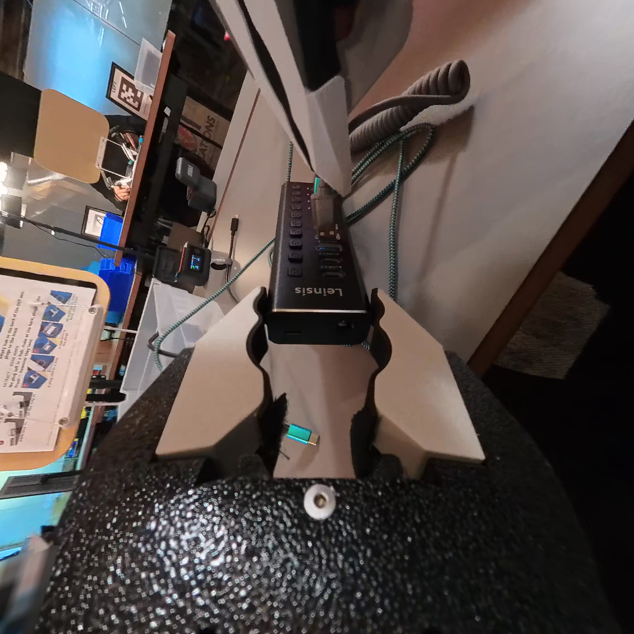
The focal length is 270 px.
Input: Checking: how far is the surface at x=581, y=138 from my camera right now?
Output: From the lens, the surface at x=581, y=138 is about 12 centimeters away.
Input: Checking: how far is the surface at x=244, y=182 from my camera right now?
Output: From the lens, the surface at x=244, y=182 is about 48 centimeters away.
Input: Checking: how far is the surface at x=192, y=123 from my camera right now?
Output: From the lens, the surface at x=192, y=123 is about 326 centimeters away.
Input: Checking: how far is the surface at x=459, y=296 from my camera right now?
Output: From the lens, the surface at x=459, y=296 is about 15 centimeters away.
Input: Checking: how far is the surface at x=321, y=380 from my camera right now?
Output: From the lens, the surface at x=321, y=380 is about 22 centimeters away.
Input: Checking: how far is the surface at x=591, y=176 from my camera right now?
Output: From the lens, the surface at x=591, y=176 is about 11 centimeters away.
